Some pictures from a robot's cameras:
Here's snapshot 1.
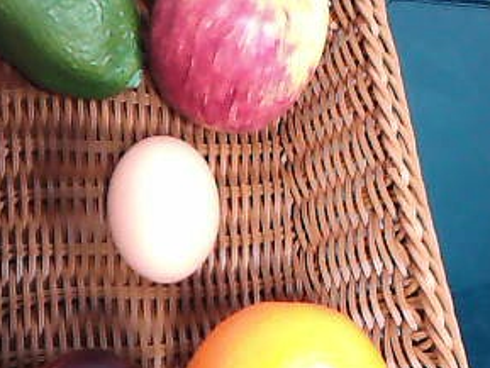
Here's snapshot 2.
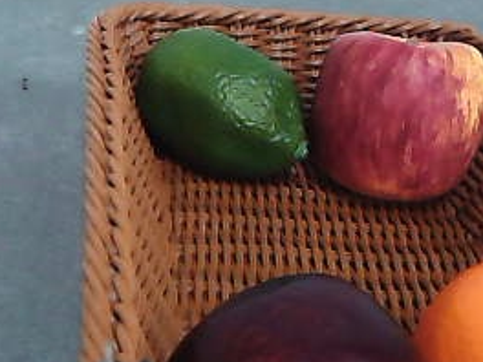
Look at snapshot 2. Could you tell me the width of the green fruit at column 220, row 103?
0.06 metres.

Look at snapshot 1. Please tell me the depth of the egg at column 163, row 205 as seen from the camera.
0.29 metres.

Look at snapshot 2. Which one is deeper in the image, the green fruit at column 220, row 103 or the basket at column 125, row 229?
The green fruit.

